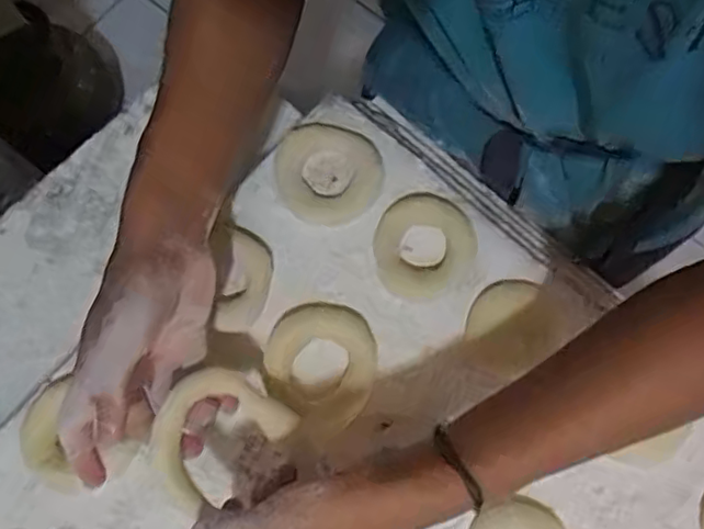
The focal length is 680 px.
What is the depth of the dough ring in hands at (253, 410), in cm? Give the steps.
Endpoints: (176, 504), (285, 405)
Physical size ≈ 8.4 cm
Size in pixels = √((285 − 176)² + (504 − 405)²) = 147 px
Distance from the camera = focal length × physical size ÷ size in pixels = 680 × 8.4 ÷ 147 = 38.9 cm
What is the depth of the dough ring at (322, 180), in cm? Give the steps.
Endpoints: (274, 174), (383, 174)
Physical size ≈ 7.5 cm
Size in pixels = 383 − 274 = 109 px
Distance from the camera = focal length × physical size ÷ size in pixels = 680 × 7.5 ÷ 109 = 46.8 cm
